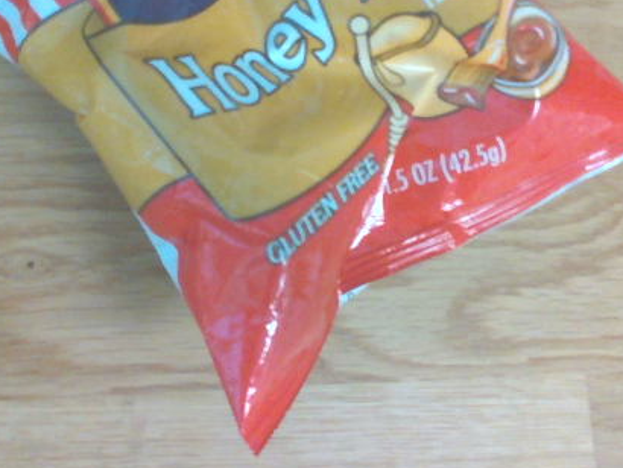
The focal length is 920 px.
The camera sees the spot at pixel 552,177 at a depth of 8.6 in.
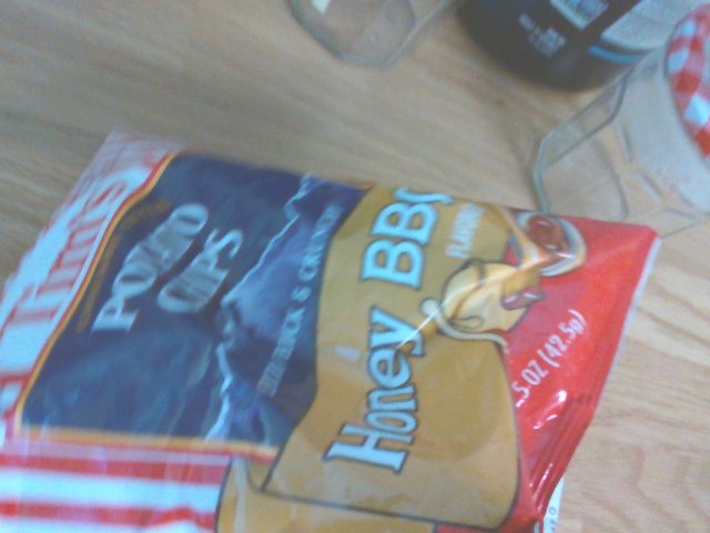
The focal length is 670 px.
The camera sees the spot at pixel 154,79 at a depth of 10.2 in.
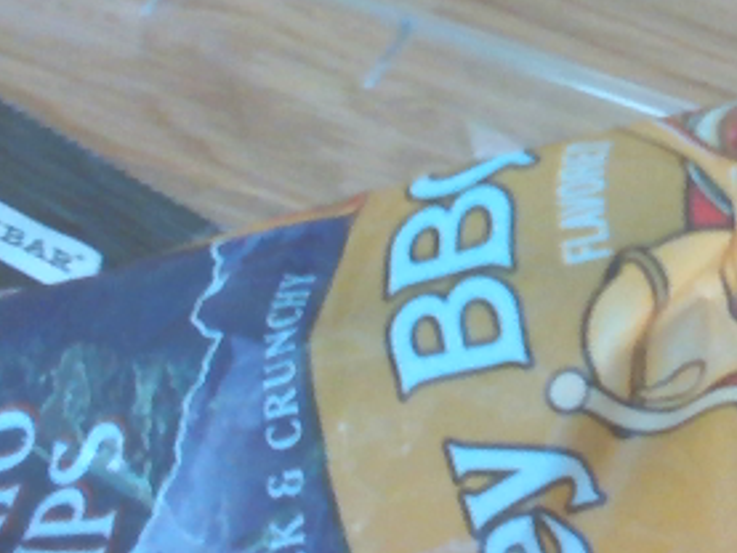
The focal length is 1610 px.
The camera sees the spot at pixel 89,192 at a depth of 12.2 in.
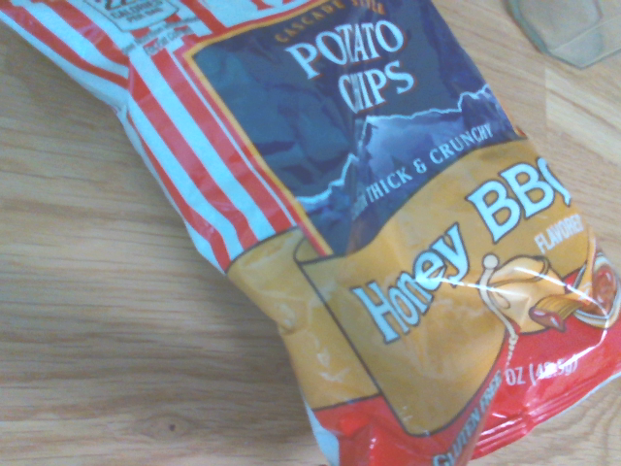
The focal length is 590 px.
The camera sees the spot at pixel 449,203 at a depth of 6.2 in.
